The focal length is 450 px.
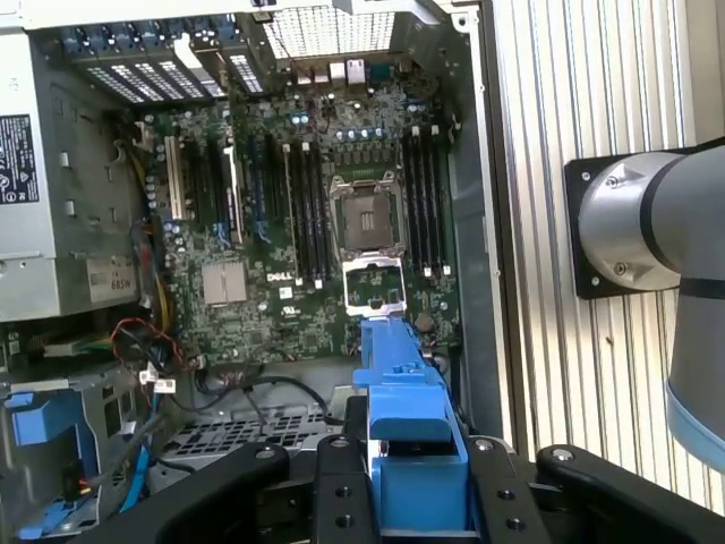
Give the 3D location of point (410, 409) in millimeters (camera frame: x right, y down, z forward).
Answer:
(12, 32, 110)

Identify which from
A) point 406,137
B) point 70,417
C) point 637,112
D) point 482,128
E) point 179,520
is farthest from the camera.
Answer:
point 637,112

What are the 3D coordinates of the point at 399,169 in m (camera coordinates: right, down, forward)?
(0.040, -0.118, 0.485)

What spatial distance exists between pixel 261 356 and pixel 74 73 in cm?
31.6

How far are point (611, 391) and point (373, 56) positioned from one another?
464 millimetres

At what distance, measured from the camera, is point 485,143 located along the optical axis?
13.16 inches

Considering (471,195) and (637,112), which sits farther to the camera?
(637,112)

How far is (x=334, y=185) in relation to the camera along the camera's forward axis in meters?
0.48

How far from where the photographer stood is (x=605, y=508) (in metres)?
0.10

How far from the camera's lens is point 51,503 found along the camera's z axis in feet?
1.30

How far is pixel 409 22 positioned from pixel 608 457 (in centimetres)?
52.0

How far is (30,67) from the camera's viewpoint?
0.33m

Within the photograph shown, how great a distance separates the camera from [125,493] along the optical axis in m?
0.38

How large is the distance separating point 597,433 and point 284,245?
1.401 feet

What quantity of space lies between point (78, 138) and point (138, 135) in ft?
0.30

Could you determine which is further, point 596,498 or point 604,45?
point 604,45

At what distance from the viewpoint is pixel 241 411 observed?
1.663 ft

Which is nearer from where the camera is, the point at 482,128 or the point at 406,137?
the point at 482,128

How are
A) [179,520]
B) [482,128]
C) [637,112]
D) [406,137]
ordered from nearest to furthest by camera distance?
[179,520]
[482,128]
[406,137]
[637,112]

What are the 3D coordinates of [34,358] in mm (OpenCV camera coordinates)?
(-280, 69, 379)

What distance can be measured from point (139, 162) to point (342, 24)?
255 millimetres

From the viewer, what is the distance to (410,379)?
140 millimetres

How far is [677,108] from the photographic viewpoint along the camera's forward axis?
521 millimetres
